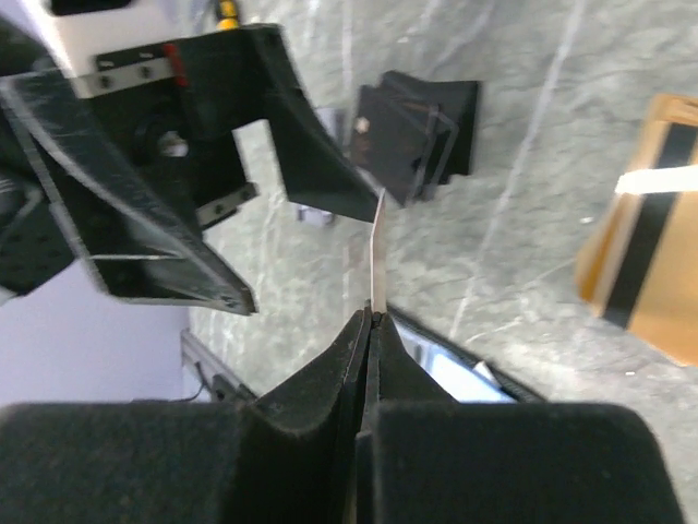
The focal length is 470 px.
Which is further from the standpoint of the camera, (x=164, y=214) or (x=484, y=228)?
(x=484, y=228)

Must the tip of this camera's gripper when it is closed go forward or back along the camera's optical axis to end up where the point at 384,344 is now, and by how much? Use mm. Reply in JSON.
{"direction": "back", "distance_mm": 39}

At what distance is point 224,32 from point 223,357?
537 millimetres

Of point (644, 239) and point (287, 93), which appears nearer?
point (644, 239)

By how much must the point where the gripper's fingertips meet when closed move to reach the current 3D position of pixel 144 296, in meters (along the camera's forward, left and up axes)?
(0.078, 0.101, 0.002)

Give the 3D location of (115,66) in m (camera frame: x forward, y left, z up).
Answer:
(0.212, 0.101, 0.085)

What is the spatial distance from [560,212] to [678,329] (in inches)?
3.07

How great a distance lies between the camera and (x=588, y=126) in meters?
0.211

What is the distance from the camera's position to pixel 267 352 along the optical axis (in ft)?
1.852

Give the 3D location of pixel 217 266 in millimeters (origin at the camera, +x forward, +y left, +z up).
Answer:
(198, 53, -2)

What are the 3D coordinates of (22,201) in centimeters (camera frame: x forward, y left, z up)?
(29.5, 19.2, 3.6)

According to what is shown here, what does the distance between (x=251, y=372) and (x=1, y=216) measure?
370 mm

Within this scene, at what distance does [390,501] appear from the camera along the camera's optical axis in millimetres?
29

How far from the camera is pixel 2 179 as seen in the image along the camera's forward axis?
293 millimetres

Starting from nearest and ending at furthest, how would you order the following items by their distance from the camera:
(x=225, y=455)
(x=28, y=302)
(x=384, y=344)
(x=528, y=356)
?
(x=225, y=455), (x=384, y=344), (x=528, y=356), (x=28, y=302)

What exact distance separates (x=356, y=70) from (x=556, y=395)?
0.271 m

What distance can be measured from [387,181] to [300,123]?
0.292 ft

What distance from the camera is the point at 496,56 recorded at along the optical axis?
9.92 inches

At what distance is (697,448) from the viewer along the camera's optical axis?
183 millimetres

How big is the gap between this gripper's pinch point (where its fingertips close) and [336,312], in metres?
0.274

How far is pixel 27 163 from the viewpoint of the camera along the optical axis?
28.4 centimetres

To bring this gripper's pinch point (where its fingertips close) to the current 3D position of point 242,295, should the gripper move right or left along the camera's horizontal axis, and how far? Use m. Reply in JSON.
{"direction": "left", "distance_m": 0.050}

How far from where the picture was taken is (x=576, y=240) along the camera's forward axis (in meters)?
0.222

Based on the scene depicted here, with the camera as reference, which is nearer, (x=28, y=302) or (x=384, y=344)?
(x=384, y=344)

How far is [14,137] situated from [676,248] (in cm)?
32.6

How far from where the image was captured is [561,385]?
9.29 inches

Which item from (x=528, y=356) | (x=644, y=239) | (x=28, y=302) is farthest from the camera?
(x=28, y=302)
